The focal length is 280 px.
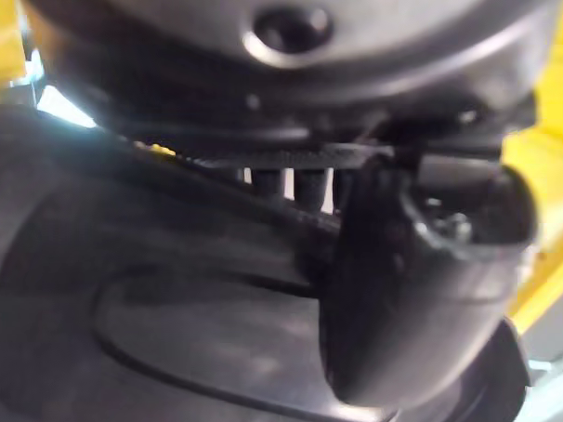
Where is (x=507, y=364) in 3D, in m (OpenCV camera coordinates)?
(0.123, 0.083, 0.142)

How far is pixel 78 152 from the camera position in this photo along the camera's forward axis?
92mm

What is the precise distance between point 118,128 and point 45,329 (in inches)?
3.18

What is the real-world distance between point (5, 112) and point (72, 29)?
0.235 feet

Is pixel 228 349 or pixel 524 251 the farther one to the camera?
pixel 228 349

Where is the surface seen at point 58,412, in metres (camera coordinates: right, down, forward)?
(-0.080, 0.072, 0.098)

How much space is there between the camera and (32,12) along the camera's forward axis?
0.154 ft

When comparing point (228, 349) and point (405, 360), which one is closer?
point (405, 360)

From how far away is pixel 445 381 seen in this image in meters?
0.067

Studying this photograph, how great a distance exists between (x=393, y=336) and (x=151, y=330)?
8.3 centimetres

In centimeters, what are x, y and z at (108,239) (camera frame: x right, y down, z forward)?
(-5.8, 1.0, 9.6)

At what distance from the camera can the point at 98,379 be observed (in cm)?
10.0

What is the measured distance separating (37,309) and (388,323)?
111 millimetres

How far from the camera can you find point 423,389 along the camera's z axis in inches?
2.71

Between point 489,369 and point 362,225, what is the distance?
15.3 cm

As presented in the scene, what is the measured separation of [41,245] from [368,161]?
0.106m

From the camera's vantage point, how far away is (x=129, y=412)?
0.103m

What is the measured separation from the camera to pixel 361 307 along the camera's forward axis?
0.217ft

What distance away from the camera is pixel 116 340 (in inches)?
3.96

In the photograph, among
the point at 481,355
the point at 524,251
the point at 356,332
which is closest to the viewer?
the point at 524,251

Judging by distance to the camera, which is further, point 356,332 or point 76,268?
point 76,268

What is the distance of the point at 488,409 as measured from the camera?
145mm

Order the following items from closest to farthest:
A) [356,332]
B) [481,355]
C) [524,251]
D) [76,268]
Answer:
1. [524,251]
2. [356,332]
3. [76,268]
4. [481,355]
